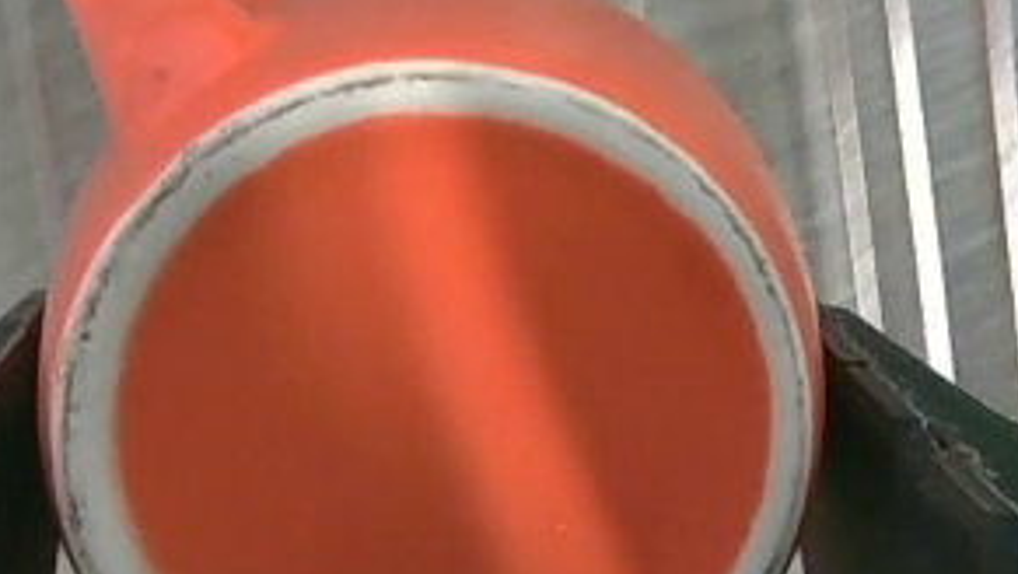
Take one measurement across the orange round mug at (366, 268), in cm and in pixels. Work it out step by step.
True size: about 6.0 cm
Edges: (52, 286), (796, 244)
Size in the image = sqrt((796 - 52)^2 + (286 - 244)^2) = 745 px
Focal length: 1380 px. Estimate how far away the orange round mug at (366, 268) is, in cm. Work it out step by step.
Depth = focal length * true size / size in the image = 1380 * 6.0 / 745 = 11.1 cm
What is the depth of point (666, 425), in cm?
10.9
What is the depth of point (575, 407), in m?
0.109
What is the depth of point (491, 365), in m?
0.108
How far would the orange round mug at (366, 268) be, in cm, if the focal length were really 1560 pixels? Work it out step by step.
Depth = focal length * true size / size in the image = 1560 * 6.0 / 745 = 12.6 cm
